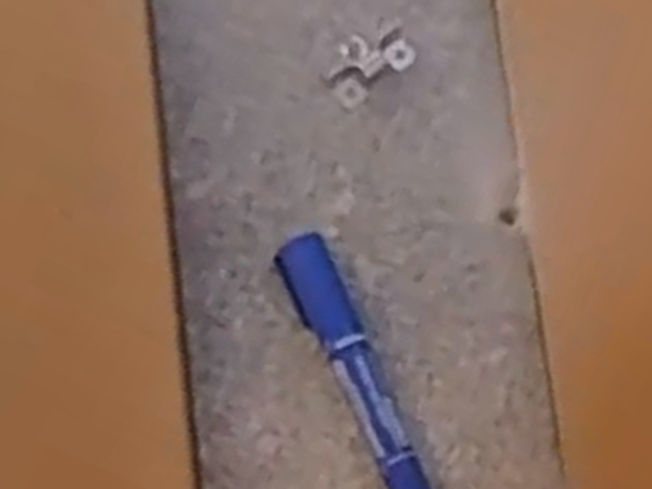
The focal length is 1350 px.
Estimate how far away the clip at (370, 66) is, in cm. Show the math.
Opposite edges: (328, 88), (404, 32)
Physical size ≈ 4.2 cm
Apparent size = sqrt((404 - 328)^2 + (88 - 32)^2) = 94 px
Distance from the camera = focal length * physical size / apparent size = 1350 * 4.2 / 94 = 60.3 cm
